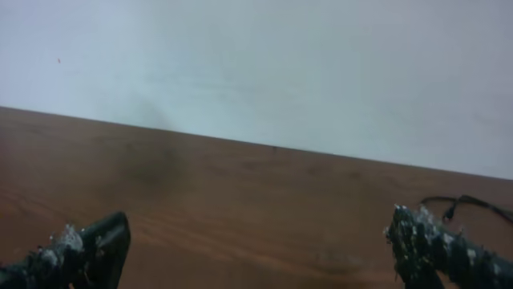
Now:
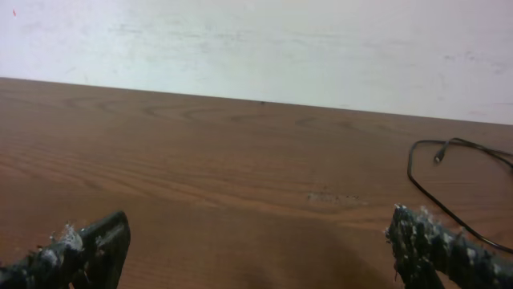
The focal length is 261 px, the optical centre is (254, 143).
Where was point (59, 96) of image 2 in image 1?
[89, 135]
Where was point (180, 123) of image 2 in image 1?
[198, 168]
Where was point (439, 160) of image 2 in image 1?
[448, 219]
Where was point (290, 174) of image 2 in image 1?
[300, 229]
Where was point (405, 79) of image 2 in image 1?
[414, 133]
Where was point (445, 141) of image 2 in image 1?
[455, 198]
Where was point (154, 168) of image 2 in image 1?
[173, 216]
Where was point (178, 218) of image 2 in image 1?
[193, 272]
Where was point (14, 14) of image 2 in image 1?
[59, 61]
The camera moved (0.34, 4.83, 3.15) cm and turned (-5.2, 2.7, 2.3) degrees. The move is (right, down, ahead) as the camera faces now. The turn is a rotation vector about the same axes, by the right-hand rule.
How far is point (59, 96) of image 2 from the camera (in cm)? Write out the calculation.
Same point in image 1: (89, 135)
Lens distortion: small
With the camera's turn undone = (89, 135) rotated by (5.2, -2.7, -2.3) degrees = (70, 118)
Parallax in y = 118 - 96 = 22 px
Pixels from centre = 118 - 143 = -25 px
Depth = (focal length * move down - pixels from centre * move ahead) / parallax = (261 * 4.83 - (-25) * 3.15) / 22 = (1260.63 - (-78.75)) / 22 = 1339.38 / 22 = 60.9 cm
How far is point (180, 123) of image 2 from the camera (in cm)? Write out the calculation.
Same point in image 1: (198, 168)
Lens distortion: small
With the camera's turn undone = (198, 168) rotated by (5.2, -2.7, -2.3) degrees = (186, 147)
Parallax in y = 147 - 123 = 24 px
Pixels from centre = 147 - 143 = 4 px
Depth = (focal length * move down - pixels from centre * move ahead) / parallax = (261 * 4.83 - 4 * 3.15) / 24 = (1260.63 - 12.6) / 24 = 1248.03 / 24 = 52.0 cm
